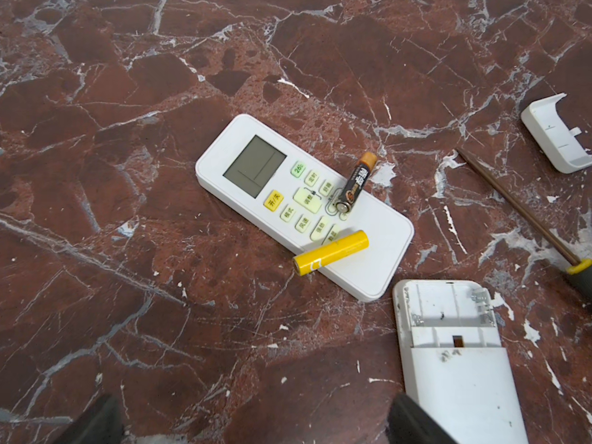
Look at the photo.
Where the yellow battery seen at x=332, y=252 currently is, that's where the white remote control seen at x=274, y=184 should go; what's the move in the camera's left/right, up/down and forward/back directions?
right by 3.0 cm, down by 3.7 cm, back by 2.2 cm
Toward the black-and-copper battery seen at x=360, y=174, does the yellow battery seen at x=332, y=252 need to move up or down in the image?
up
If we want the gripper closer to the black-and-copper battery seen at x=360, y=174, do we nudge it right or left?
right
